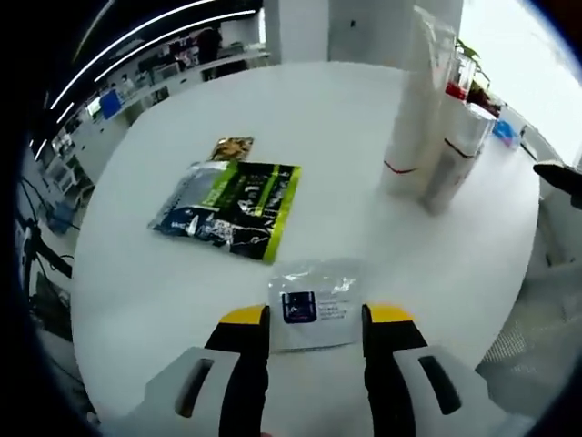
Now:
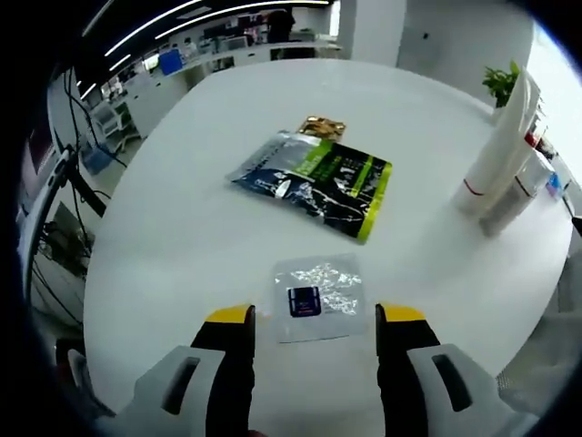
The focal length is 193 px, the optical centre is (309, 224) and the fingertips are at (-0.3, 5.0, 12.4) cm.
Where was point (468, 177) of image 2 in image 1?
[387, 156]
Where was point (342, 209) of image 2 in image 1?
[246, 233]
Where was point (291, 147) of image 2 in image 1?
[200, 179]
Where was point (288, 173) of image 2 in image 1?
[196, 208]
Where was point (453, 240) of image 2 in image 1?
[391, 226]
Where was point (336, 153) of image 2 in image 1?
[241, 173]
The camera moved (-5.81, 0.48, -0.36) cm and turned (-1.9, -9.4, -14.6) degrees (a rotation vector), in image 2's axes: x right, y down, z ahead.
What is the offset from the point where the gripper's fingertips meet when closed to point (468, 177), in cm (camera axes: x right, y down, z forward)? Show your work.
In image 1: (387, 156)
Lens distortion: too large to triangulate
Depth ≈ 15.3 cm
Right of the camera ≈ 17.5 cm
Down from the camera ≈ -5.2 cm
From the fingertips = (right, down, depth) − fingertips = (17.5, -5.2, 15.3) − (-0.3, 5.0, 12.4) = (17.8, -10.2, 2.9) cm
Would closing now pinch that exact spot? no
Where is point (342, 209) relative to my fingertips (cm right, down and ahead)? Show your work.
In image 1: (246, 233)
Lens distortion: small
Corrected for the turn = (246, 233) rotated by (1.9, 9.4, 14.6) degrees = (280, 215)
Shift in x = 280 − 342 = -62 px
Pixels from centre = 280 − 309 = -29 px
Depth = (focal length × move right − pixels from centre × move ahead) ÷ shift = (193 × (-5.81) − (-29) × (-0.36)) ÷ (-62) = (-1121.33 − 10.44) ÷ (-62) = -1131.77 ÷ (-62) = 18.3 cm
Right of the camera = (x − centre x) × depth ÷ focal length = (342 − 309) × 18.3 ÷ 193 = 3.1 cm
Down from the camera = (y − centre y) × depth ÷ focal length = (209 − 224) × 18.3 ÷ 193 = -1.4 cm
From the fingertips = (right, down, depth) − fingertips = (3.1, -1.4, 18.3) − (-0.3, 5.0, 12.4) = (3.4, -6.4, 5.9) cm
Would closing now pinch that exact spot? no
